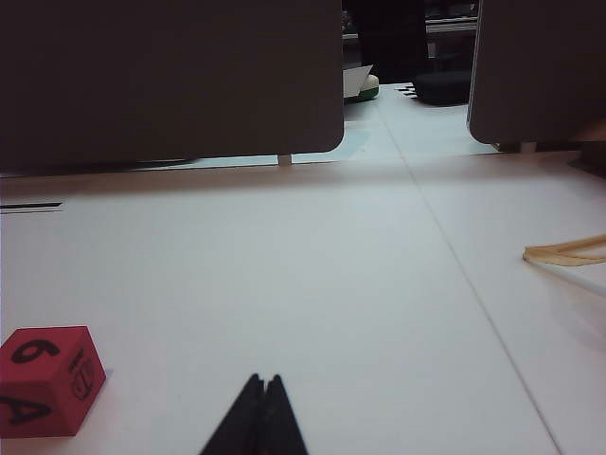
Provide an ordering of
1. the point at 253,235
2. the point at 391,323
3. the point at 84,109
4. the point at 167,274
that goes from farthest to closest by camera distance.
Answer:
1. the point at 84,109
2. the point at 253,235
3. the point at 167,274
4. the point at 391,323

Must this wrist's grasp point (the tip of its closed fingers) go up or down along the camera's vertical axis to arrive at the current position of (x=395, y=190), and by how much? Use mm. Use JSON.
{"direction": "up", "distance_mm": 89}

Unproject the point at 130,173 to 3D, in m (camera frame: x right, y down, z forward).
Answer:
(-0.308, -0.090, 0.746)

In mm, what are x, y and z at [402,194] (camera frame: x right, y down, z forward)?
(132, -44, 600)

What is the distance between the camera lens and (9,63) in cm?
64.9

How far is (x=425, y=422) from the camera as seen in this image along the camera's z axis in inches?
10.88

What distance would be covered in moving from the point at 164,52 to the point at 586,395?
2.115 feet

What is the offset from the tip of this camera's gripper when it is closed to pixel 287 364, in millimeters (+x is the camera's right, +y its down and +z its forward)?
(-7, 68, 232)

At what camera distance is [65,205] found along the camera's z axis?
63.4 centimetres

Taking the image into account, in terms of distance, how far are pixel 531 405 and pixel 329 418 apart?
0.132 metres

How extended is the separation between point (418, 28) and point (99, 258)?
263.4 centimetres

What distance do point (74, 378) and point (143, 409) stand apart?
0.050m

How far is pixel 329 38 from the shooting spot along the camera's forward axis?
2.042ft

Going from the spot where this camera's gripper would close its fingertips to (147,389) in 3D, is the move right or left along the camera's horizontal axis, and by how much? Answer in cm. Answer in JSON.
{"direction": "left", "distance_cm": 10.8}

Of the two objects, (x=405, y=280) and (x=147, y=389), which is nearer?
(x=147, y=389)

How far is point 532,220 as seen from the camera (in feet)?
1.681

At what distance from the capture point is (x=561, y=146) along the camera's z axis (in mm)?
730

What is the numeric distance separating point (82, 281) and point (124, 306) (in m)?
0.078

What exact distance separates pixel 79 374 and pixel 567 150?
76.6cm

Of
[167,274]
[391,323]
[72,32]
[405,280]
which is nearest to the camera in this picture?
[391,323]

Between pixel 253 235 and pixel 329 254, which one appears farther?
pixel 253 235

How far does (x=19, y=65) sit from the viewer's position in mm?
650

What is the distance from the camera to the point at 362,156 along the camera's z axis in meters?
0.760

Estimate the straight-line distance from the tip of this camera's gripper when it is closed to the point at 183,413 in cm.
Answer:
22.9

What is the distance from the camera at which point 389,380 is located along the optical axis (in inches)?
12.11

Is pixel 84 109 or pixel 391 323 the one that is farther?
pixel 84 109

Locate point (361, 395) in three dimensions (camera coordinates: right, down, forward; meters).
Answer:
(0.036, 0.117, 0.298)
